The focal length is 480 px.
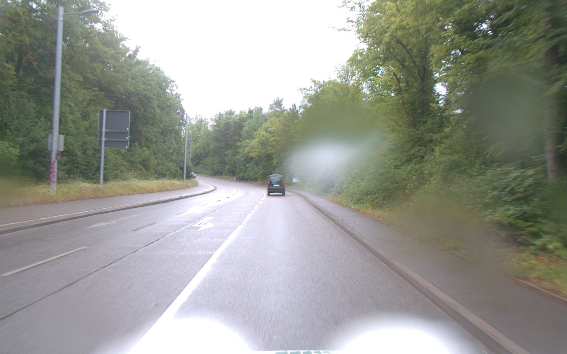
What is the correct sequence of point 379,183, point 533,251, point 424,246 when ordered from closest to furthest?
point 533,251 → point 424,246 → point 379,183

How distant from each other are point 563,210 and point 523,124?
321cm

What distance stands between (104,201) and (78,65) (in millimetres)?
14698

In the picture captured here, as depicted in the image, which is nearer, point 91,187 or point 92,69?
point 91,187

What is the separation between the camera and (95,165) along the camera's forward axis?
1223 inches

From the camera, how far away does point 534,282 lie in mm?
6422

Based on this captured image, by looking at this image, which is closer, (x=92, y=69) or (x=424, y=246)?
(x=424, y=246)

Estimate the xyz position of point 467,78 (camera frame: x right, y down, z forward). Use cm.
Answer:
(508, -257, 1348)

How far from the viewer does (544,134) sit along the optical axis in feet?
27.7

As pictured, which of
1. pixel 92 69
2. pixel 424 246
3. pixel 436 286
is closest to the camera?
pixel 436 286

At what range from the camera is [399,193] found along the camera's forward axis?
19.9 meters

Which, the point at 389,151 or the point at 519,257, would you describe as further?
the point at 389,151

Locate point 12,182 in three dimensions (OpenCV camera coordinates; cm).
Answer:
(-1235, 36, 2137)

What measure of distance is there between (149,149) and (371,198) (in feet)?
120

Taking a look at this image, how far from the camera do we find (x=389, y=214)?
16.2 metres

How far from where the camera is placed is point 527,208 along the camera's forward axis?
9162 millimetres

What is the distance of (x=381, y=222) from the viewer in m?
15.4

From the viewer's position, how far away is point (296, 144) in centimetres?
7757

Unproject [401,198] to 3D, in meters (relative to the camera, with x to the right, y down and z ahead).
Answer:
(4.72, 0.97, 19.88)

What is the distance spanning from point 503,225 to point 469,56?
19.4 ft

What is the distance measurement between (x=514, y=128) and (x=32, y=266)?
10.1 meters

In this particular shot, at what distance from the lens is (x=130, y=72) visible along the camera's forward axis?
53881 millimetres

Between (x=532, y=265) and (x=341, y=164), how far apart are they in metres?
27.9
